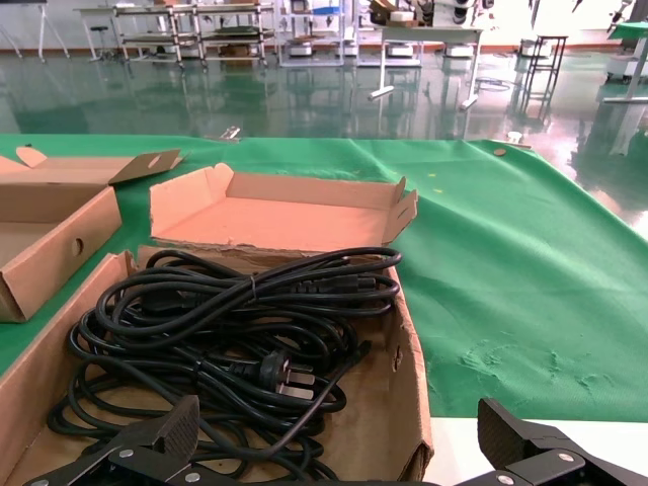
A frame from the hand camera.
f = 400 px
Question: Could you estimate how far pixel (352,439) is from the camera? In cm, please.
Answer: It's roughly 24.5 centimetres from the lens.

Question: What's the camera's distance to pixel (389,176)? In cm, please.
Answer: It's roughly 55.3 centimetres from the lens.

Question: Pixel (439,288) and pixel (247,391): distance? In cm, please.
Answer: Best guess: 20.0 centimetres.

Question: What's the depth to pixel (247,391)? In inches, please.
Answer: About 9.7 inches.

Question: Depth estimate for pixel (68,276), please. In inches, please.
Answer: Around 15.3 inches.

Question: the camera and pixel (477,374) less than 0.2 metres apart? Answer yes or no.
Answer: no

